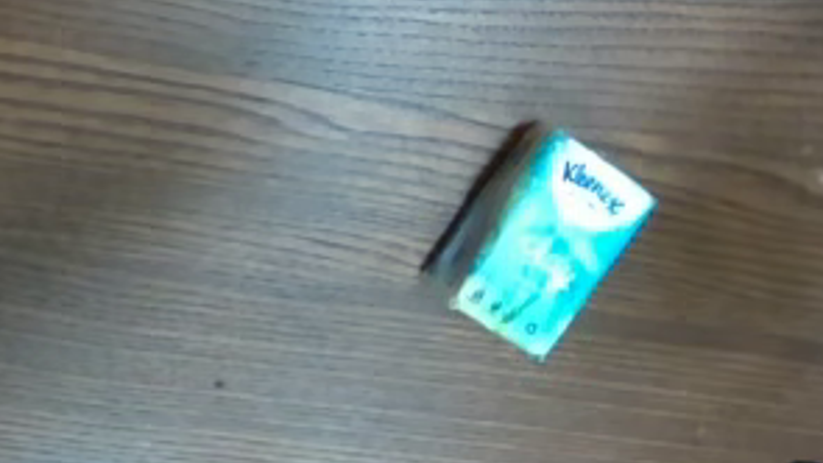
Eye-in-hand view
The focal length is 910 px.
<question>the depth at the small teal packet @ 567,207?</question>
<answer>324 mm</answer>
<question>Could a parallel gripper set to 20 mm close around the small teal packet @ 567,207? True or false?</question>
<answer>False</answer>
